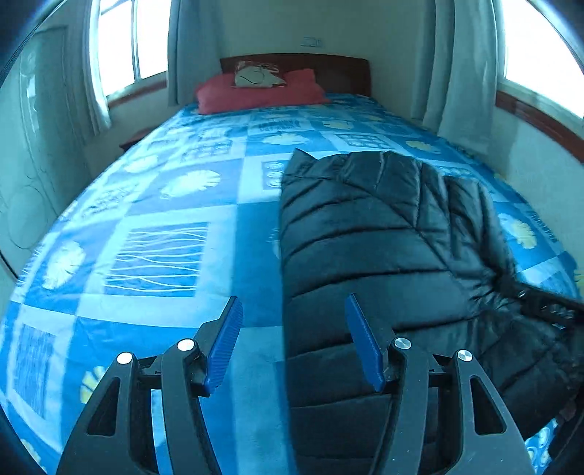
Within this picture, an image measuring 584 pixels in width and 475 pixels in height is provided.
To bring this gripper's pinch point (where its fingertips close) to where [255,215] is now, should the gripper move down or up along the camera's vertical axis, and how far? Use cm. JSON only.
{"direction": "up", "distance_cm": 8.0}

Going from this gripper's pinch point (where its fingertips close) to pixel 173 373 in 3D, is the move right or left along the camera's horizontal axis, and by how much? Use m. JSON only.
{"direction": "left", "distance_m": 0.038}

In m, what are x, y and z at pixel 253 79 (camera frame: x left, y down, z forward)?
(0.265, -1.012, 1.089)

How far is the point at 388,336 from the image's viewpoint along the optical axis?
0.248 ft

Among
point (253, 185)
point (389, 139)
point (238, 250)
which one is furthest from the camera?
point (389, 139)

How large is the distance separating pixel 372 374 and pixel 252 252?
0.24 m

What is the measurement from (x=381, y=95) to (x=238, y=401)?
1775 mm

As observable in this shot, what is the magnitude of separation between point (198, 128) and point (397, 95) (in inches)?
46.24

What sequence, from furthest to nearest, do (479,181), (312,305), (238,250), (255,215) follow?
(479,181) > (255,215) > (238,250) > (312,305)

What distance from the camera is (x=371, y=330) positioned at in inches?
3.15

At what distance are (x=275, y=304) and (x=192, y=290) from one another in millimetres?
100

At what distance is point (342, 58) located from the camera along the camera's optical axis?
126.4 cm

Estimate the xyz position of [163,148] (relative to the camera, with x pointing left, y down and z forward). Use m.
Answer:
(0.479, -0.345, 0.653)

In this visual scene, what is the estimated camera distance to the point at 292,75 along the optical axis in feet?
3.99

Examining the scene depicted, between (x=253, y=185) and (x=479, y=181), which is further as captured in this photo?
(x=479, y=181)

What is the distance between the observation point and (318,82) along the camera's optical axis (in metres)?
1.36

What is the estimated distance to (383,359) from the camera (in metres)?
0.07

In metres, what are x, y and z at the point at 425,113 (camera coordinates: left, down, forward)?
(-0.594, -0.605, 0.775)

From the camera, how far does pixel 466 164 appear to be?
556 mm

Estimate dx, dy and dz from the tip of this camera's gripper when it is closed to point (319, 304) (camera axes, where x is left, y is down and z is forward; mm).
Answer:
(-16, 7, 22)

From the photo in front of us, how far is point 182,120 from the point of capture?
1019mm

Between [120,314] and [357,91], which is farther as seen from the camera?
[357,91]

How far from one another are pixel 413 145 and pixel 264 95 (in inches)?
36.65

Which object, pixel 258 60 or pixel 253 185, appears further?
pixel 258 60

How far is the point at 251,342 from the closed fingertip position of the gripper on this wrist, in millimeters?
102

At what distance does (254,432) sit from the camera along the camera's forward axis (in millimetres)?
136

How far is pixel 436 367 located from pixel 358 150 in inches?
23.47
